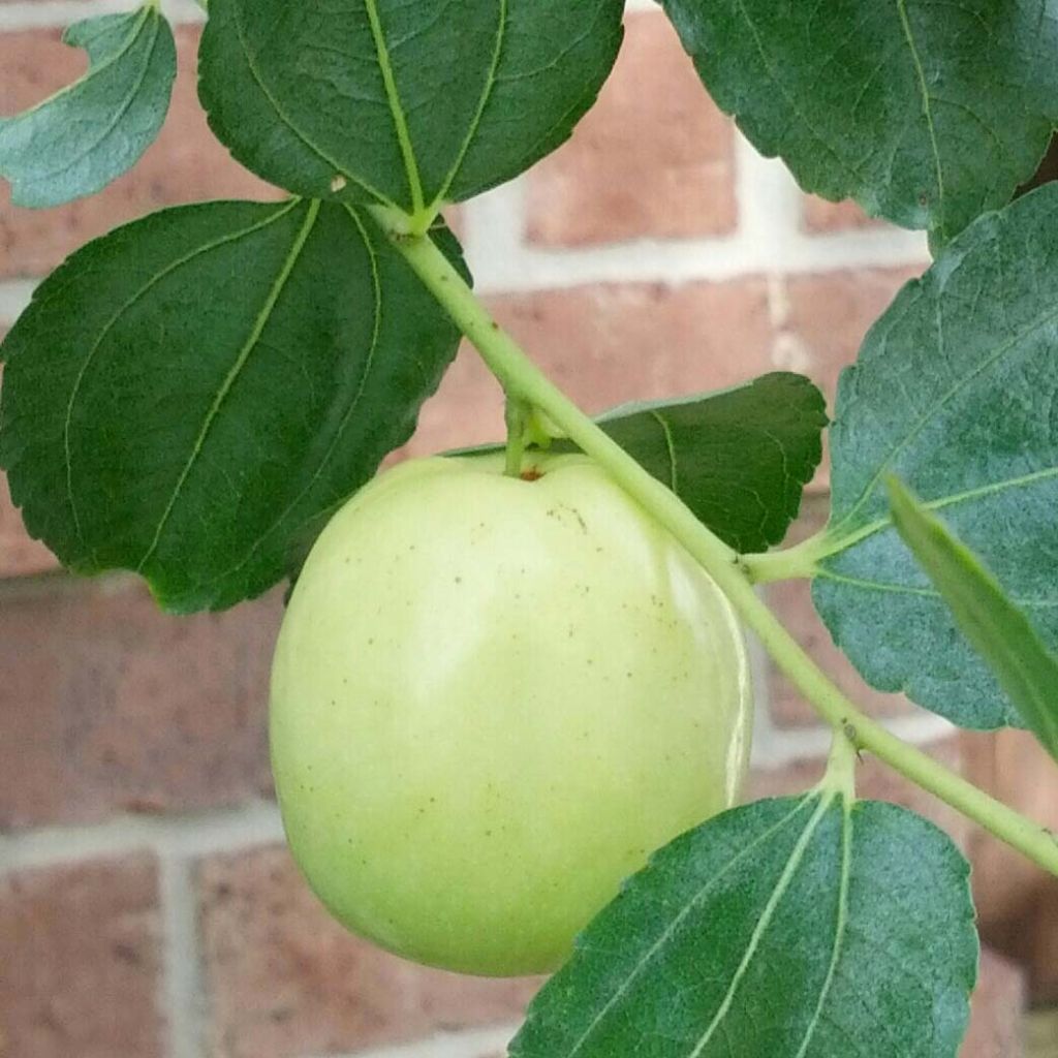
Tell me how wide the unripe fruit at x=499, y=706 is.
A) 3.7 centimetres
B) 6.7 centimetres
A) 3.7 centimetres
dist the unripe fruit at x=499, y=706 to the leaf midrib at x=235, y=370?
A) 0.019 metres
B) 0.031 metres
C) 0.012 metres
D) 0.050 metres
D) 0.050 metres
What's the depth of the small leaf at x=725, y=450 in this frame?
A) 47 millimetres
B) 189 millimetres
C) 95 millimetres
B) 189 millimetres
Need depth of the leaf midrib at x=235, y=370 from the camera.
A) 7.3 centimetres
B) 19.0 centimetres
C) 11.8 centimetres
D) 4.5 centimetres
B) 19.0 centimetres
